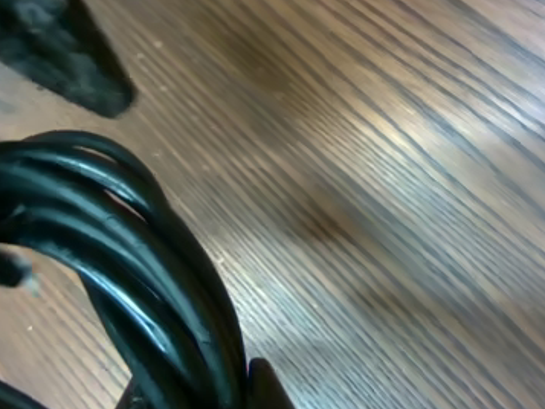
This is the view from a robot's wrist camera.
<question>Distance, the point at (319, 196) to the point at (92, 26), in cm? Tell me briefly.</question>
<answer>My estimate is 11.4 centimetres.</answer>
<question>Next, the distance between the point at (107, 241) and the point at (525, 3). Use cm. Tell me briefly.</question>
<answer>About 14.4 centimetres.</answer>
<question>In terms of distance to the camera, which is greater: the point at (319, 196) or the point at (92, 26)? Tell me briefly.</question>
<answer>The point at (319, 196), it's more distant.</answer>
<question>Which would the camera see as farther away: the point at (525, 3) or the point at (107, 241)? Tell me briefly.</question>
<answer>The point at (525, 3) is farther.</answer>
